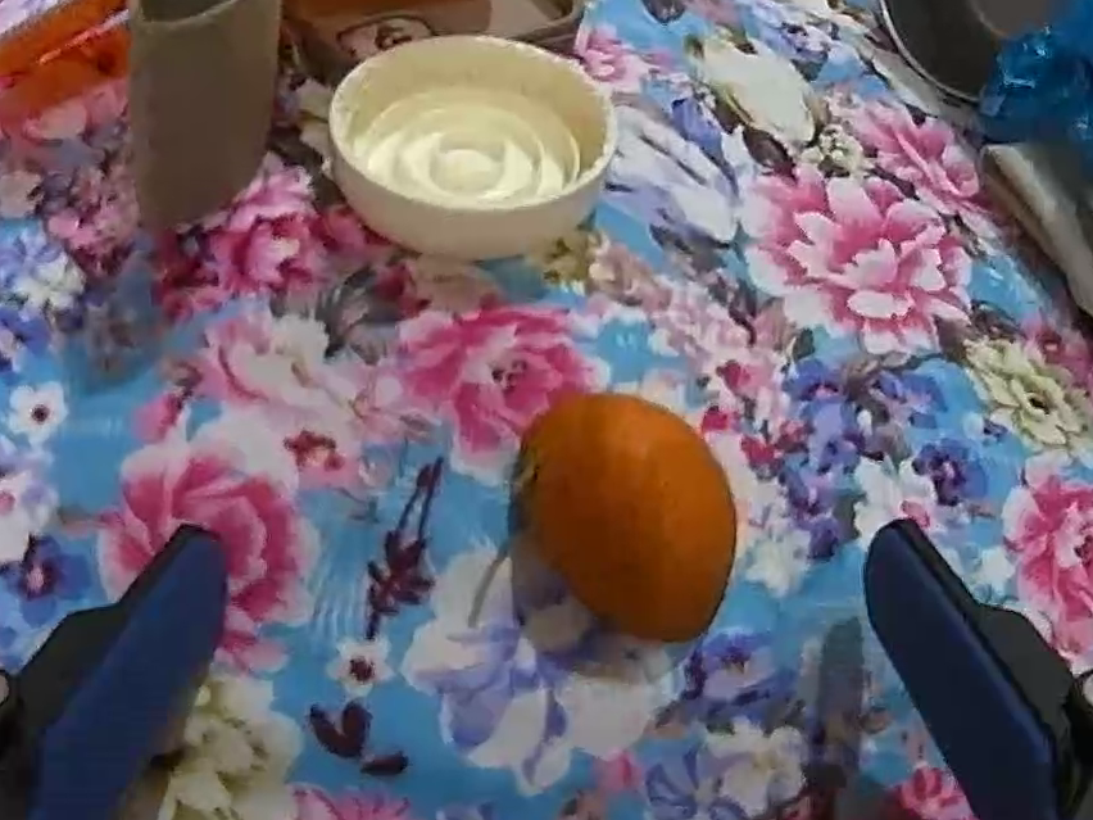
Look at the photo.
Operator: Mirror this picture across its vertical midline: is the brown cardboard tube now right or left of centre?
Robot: right
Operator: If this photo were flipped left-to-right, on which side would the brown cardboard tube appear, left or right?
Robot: right
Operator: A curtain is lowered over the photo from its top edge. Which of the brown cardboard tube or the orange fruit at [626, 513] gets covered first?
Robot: the brown cardboard tube
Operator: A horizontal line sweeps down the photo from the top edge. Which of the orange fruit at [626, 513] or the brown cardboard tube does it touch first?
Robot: the brown cardboard tube
